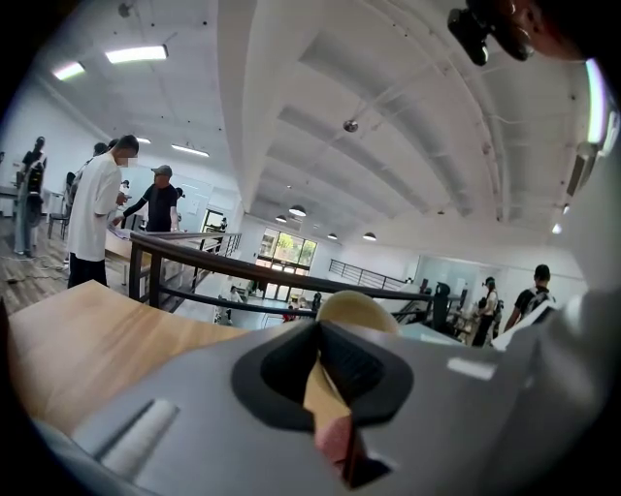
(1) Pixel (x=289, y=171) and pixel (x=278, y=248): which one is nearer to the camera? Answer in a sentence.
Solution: That would be pixel (x=289, y=171).
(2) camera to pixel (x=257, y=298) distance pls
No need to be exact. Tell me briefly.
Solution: 7.8 m, roughly.
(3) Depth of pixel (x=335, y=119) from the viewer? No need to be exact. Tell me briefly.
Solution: Roughly 2.5 m from the viewpoint.
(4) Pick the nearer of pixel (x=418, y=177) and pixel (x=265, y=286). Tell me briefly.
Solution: Pixel (x=418, y=177), by the look of it.
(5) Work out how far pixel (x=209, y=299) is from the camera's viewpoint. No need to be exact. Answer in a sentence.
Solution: The camera is 0.7 m from pixel (x=209, y=299).
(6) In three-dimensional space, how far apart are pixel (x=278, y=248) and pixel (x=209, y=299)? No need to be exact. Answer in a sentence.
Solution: They're about 6.9 m apart.
